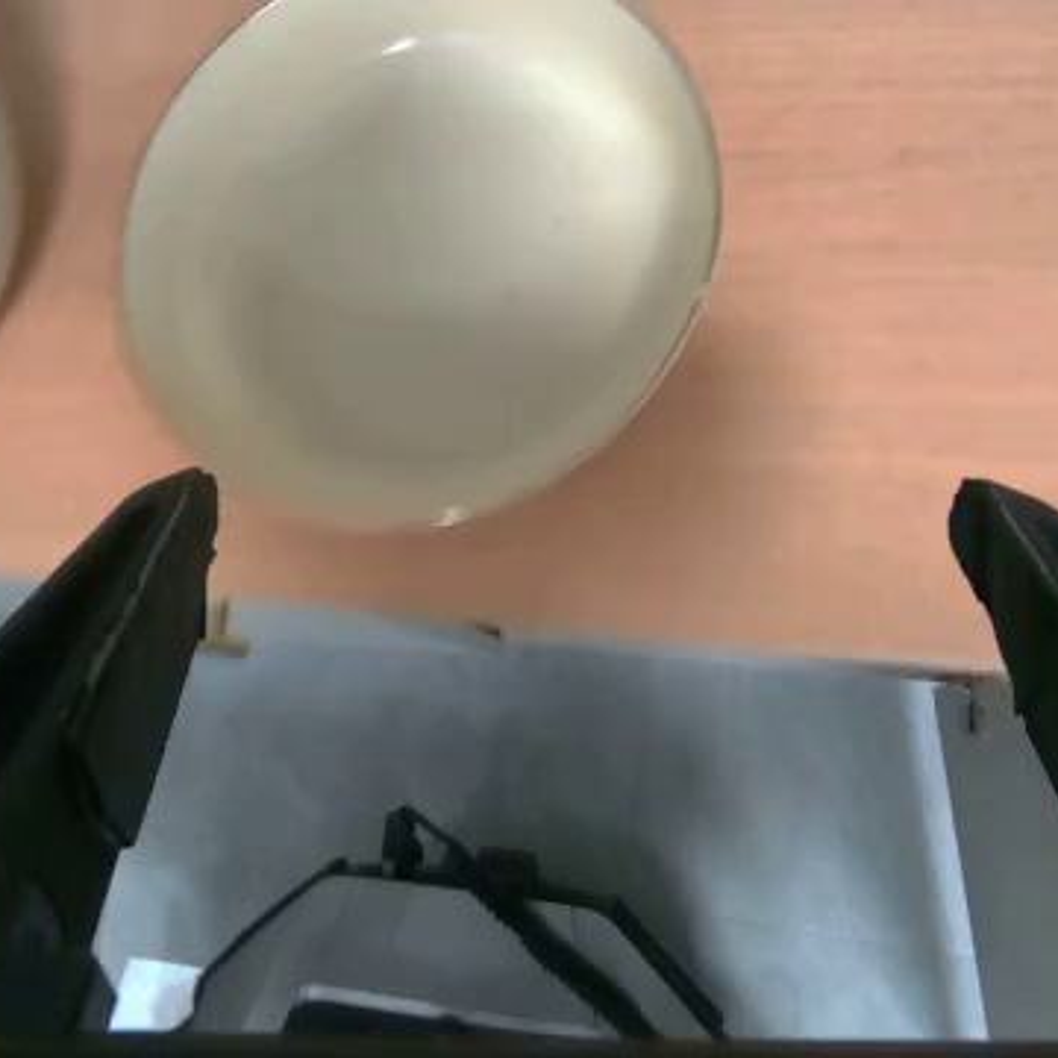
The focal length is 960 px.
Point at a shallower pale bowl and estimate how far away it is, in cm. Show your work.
Pixel: (421, 236)
Opposite edges: (124, 264), (712, 264)
Size in the image = 712 - 124 = 588 px
Actual size ≈ 14.6 cm
Distance = focal length × actual size / size in the image = 960 × 14.6 / 588 = 23.8 cm
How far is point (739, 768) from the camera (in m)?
0.94
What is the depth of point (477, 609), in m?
0.22
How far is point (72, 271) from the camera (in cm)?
27.6
